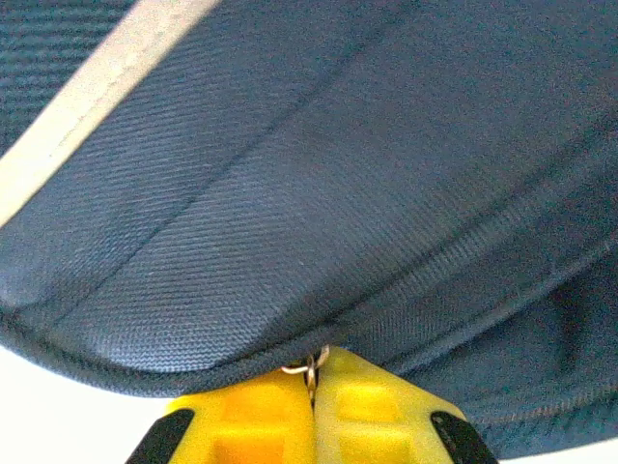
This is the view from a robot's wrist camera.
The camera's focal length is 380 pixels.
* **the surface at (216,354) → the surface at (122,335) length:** 21 millimetres
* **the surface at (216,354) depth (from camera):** 78 millimetres
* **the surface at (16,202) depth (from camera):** 72 millimetres
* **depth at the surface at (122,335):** 81 millimetres
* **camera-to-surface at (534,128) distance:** 69 millimetres
